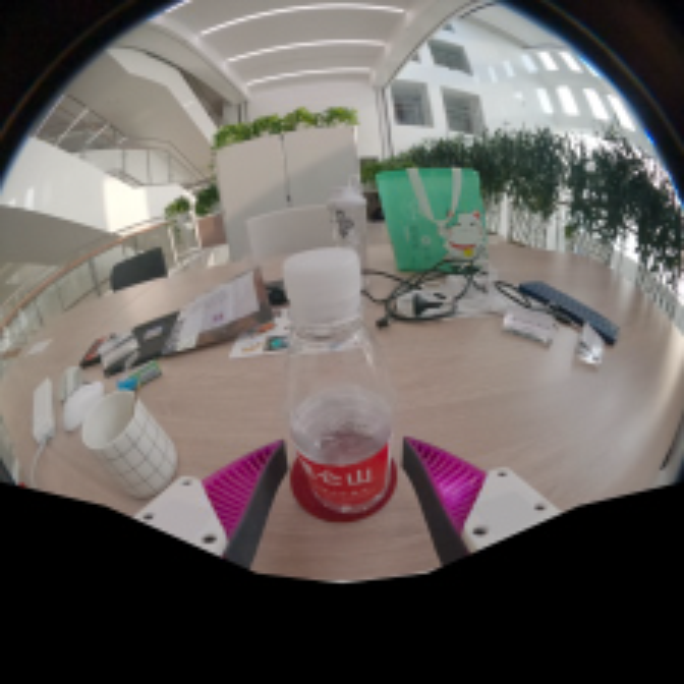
Question: Which is further off, the surface at (560, 419) or the surface at (126, 251)? Use a full sentence.
Answer: Checking the surface at (560, 419) against the surface at (126, 251), the farther from the camera turns out to be the surface at (126, 251).

Question: In this picture, how far from the camera is the wooden counter near (459, 383)? Roughly is fine. Use a full sentence.
Answer: In this image, the depth of the wooden counter near (459, 383) is roughly 11 in.

Question: What's the range from the camera to the surface at (502, 215)? Roughly is fine. Use a full sentence.
Answer: The surface at (502, 215) sits 98 in from the camera.

Question: distance between the surface at (126, 251) and the wooden counter near (459, 383)? Roughly is fine. Use a full sentence.
Answer: A straight line from the surface at (126, 251) to the wooden counter near (459, 383) would be 206 in long.

Question: Camera distance of the surface at (398, 227)? Roughly is fine. Use a full sentence.
Answer: Seen from the camera, the surface at (398, 227) lies at a depth of 23 in.

Question: What's the depth of the surface at (306, 542) in this frame? Roughly is fine. Use a full sentence.
Answer: Judging by eye, the surface at (306, 542) is 6 in from the camera.

Question: Give me the direct distance from the surface at (560, 419) to the surface at (398, 227). Roughly is fine. Use a full sentence.
Answer: The real-world distance between the surface at (560, 419) and the surface at (398, 227) is approximately 21 in.

Question: What's the range from the camera to the surface at (429, 309)? Roughly is fine. Use a full sentence.
Answer: From the lens, the surface at (429, 309) is about 17 in away.

